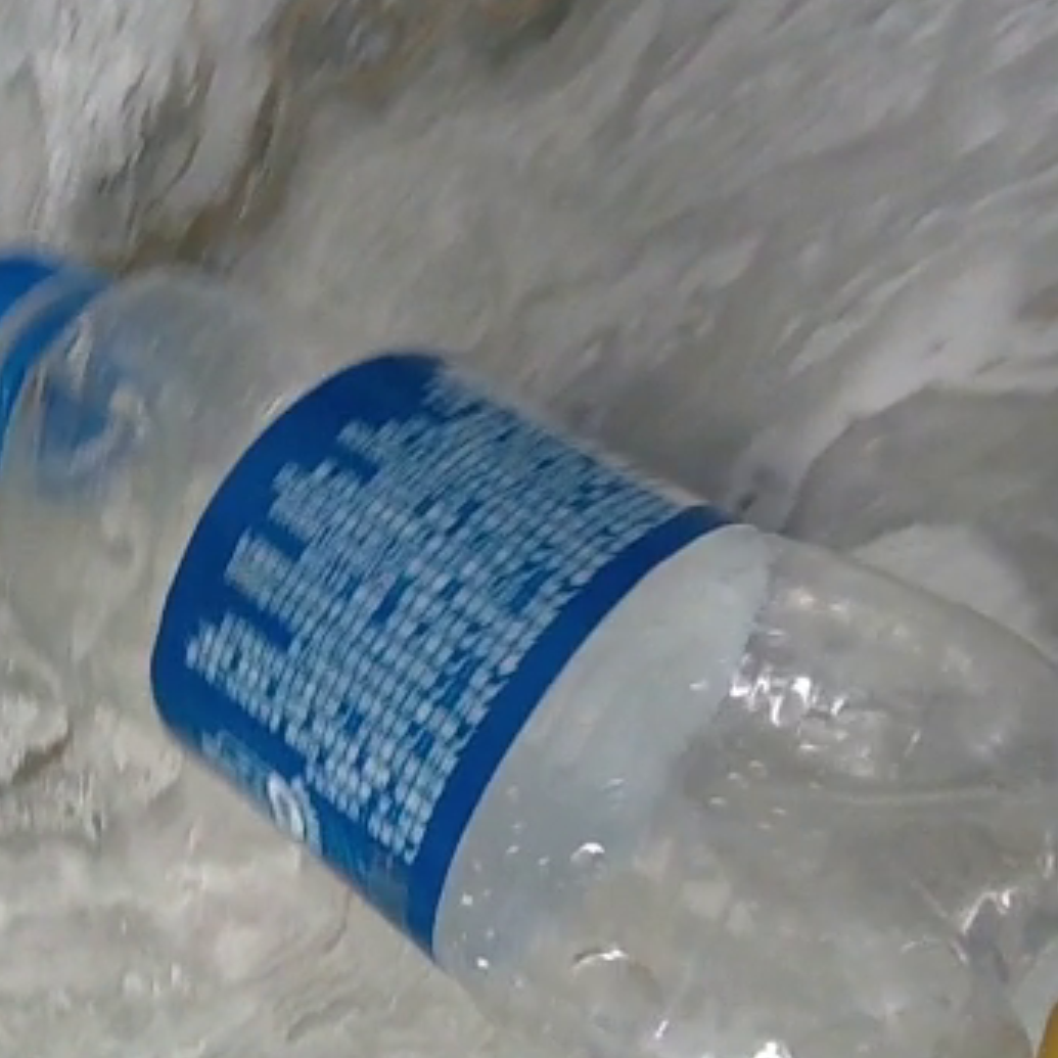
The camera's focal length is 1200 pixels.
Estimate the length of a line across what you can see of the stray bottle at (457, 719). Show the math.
Physical span ≈ 4.8 cm
Endpoints: (344, 877), (636, 472)
Span in pixels = sqrt((636 - 344)^2 + (877 - 472)^2) = 499 px
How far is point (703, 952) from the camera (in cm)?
9.9
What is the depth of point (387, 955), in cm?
18.6
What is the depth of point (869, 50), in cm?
13.2
